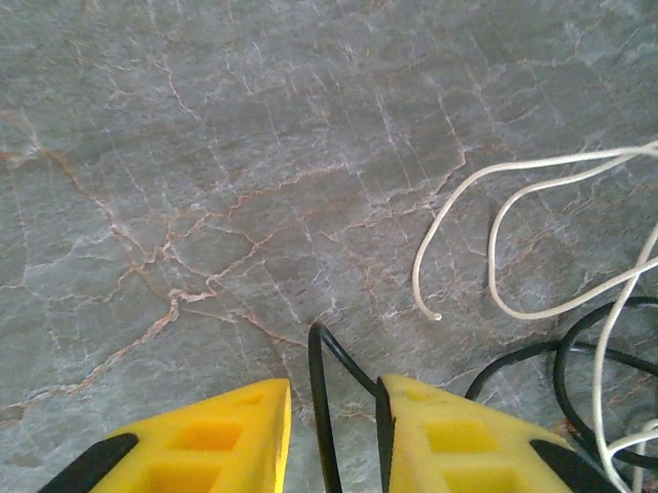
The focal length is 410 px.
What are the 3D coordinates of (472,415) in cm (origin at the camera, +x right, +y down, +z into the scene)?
(2.6, 2.9, 7.0)

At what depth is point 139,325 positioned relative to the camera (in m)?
0.124

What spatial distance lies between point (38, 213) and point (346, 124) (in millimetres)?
102

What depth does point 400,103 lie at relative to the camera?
138 mm

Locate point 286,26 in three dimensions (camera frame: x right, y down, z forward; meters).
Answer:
(-0.013, -0.076, 0.138)

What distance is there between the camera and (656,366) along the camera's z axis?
12.3cm

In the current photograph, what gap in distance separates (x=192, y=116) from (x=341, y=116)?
4.9 cm

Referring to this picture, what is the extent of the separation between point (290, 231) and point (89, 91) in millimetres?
80

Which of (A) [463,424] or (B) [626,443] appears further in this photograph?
(B) [626,443]

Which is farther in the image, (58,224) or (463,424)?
(58,224)

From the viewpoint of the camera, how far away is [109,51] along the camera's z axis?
133 millimetres

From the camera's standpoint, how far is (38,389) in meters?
0.120

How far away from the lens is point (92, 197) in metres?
0.127

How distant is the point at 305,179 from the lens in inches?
5.22

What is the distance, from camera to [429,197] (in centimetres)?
13.5

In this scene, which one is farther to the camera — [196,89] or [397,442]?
[196,89]

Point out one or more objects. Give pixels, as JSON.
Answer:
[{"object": "white cable", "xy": [617, 155]}]

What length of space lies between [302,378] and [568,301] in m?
0.092
